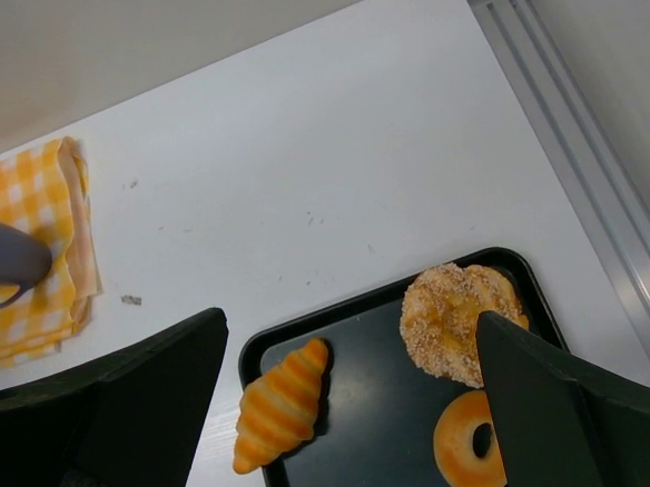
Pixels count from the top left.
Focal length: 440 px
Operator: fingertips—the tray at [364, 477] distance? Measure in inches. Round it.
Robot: 15
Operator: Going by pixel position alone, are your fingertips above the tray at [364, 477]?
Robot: yes
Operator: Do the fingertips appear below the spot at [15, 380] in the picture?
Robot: no
